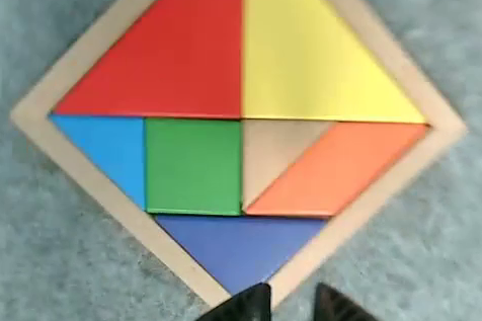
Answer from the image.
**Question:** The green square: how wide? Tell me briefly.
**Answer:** 0.036m or so.

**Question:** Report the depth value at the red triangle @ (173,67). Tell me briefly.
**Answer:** It's about 0.166m away.

